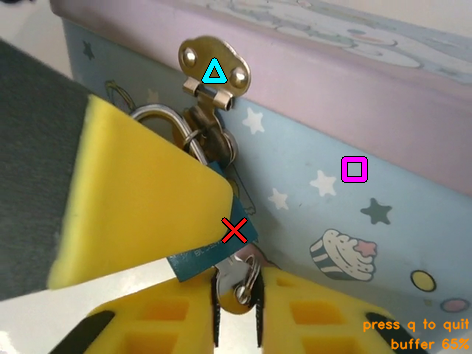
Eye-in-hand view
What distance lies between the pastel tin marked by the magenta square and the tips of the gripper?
Around 5.3 cm

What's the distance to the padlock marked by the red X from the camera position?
Around 7.6 cm

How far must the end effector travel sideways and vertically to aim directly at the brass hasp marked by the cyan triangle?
Left: 0.7 cm; up: 6.4 cm

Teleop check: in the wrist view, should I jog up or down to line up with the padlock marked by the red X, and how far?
Up: 2.6 cm

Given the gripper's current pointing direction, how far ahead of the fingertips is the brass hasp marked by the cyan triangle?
Around 0.7 cm

